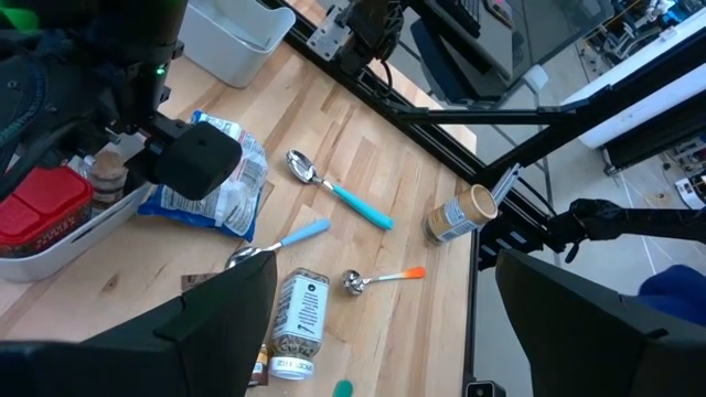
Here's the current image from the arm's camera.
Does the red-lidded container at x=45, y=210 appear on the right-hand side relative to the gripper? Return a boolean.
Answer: False
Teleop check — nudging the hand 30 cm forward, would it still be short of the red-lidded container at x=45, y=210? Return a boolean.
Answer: False
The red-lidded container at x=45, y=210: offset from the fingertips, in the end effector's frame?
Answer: Left: 23.0 cm; down: 3.5 cm; forward: 13.6 cm
